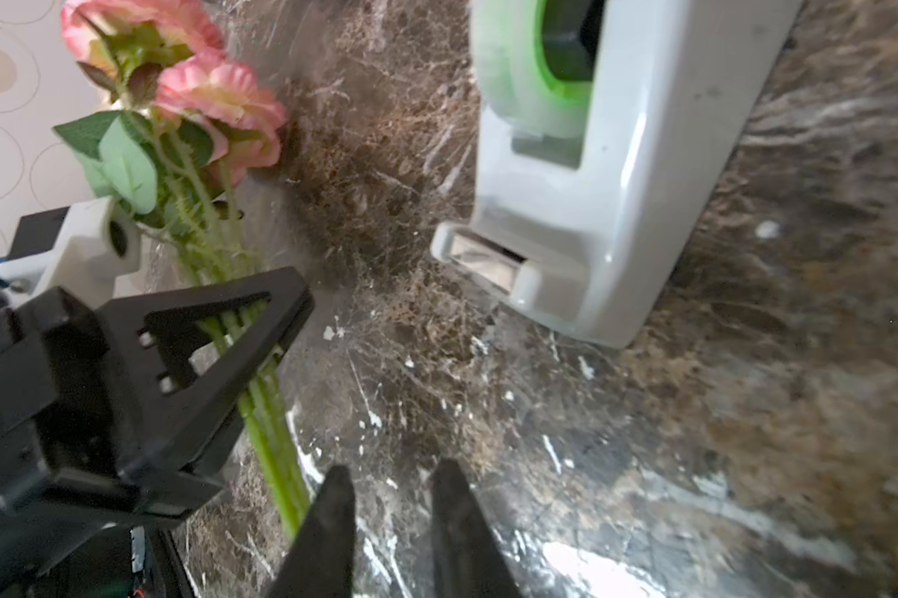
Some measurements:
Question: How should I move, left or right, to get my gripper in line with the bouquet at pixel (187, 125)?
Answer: Left

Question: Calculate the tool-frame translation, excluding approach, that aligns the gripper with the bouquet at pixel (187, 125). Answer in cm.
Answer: 11 cm to the left, 3 cm up

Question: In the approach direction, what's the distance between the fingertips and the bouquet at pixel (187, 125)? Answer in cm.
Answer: About 17 cm

